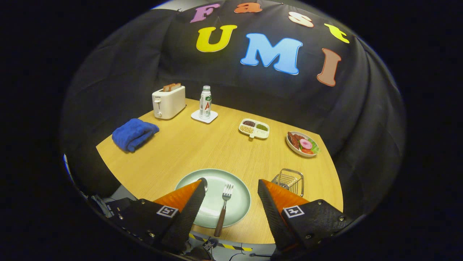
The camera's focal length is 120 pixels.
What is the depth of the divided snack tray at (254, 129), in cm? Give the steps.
Physical size ~ 16.0 cm
Opposite edges: (239, 125), (268, 133)
Apparent size = sqrt((268 - 239)**2 + (133 - 125)**2) = 30 px
Depth = focal length * physical size / apparent size = 120 * 16.0 / 30 = 64.0 cm
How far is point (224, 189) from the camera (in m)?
0.311
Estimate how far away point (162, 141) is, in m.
0.444
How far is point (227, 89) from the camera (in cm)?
71.9
